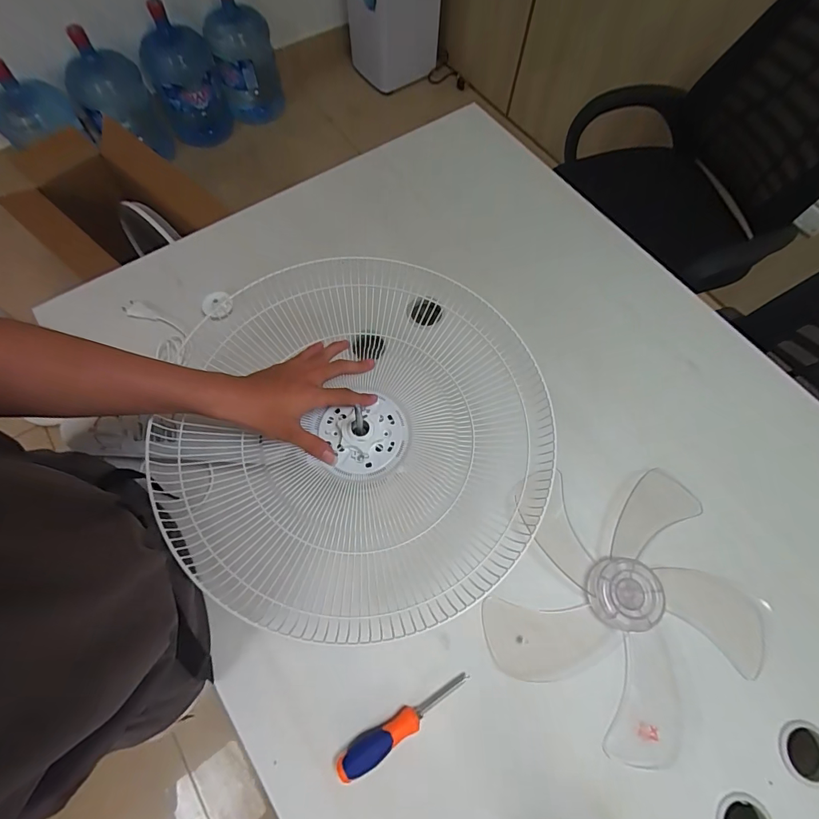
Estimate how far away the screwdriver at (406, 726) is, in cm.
53.4
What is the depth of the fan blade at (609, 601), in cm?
58.3
